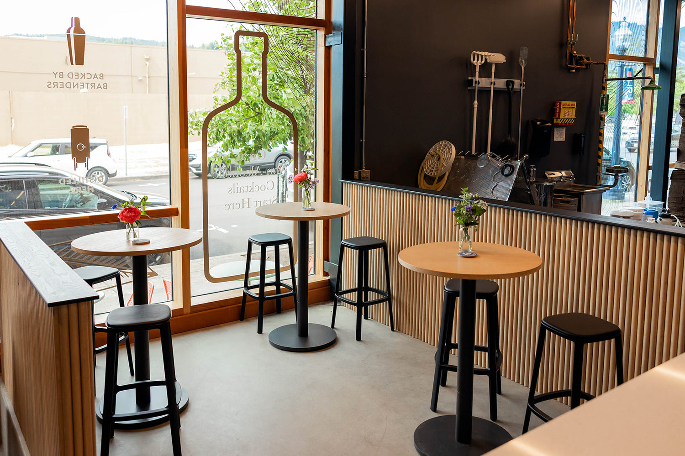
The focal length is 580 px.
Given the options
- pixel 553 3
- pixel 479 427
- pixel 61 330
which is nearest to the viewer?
pixel 61 330

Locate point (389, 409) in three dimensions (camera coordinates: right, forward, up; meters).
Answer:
(0.26, 3.19, -0.99)

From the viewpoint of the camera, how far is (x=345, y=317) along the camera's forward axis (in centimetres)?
466

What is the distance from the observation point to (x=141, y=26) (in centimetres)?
402

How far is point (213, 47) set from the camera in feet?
14.3

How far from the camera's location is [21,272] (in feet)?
7.66

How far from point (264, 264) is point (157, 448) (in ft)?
5.50

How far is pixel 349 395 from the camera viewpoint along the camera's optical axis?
3342mm

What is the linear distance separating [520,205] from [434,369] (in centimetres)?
111

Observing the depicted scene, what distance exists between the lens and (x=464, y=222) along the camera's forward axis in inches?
111

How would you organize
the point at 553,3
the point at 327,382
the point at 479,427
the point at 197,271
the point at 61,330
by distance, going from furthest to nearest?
the point at 553,3 → the point at 197,271 → the point at 327,382 → the point at 479,427 → the point at 61,330

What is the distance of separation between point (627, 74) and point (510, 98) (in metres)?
2.46

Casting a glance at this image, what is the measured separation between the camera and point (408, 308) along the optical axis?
4.25 metres

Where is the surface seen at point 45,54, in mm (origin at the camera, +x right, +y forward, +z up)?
(-1890, 3703, 1109)

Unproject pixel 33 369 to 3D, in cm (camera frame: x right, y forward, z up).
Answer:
(-124, 233, -57)

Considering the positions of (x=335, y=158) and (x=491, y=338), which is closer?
(x=491, y=338)

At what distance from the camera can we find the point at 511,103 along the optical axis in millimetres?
5938

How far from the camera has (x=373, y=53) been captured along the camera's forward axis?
482 cm

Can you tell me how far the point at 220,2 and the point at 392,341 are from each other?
2.81 m

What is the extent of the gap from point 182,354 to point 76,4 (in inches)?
94.3

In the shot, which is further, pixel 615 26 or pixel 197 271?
pixel 615 26

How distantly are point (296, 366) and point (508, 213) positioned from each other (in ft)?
5.37

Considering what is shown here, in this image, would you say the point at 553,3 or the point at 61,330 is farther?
the point at 553,3
